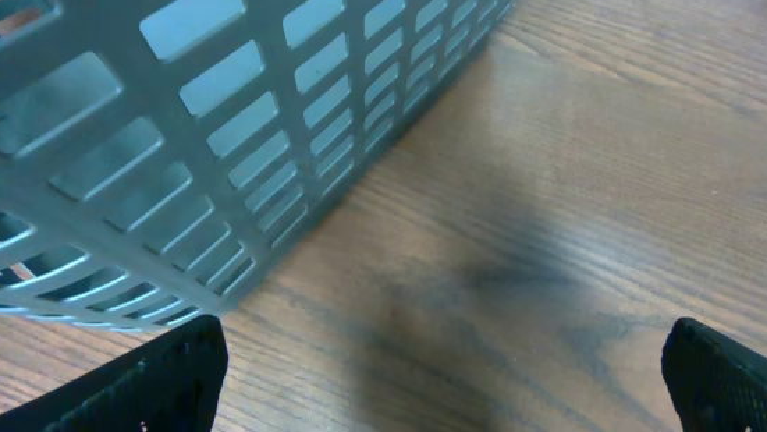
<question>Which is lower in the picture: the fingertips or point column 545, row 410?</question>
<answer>In the picture, point column 545, row 410 appears lower than the fingertips.</answer>
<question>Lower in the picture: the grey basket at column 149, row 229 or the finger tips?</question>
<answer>In the picture, the finger tips appear lower than the grey basket at column 149, row 229.</answer>
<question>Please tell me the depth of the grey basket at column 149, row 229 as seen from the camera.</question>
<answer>The image puts the grey basket at column 149, row 229 at a depth of 138 mm.</answer>
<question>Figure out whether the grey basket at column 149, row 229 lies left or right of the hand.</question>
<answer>The grey basket at column 149, row 229 is positioned to the gripper's left.</answer>
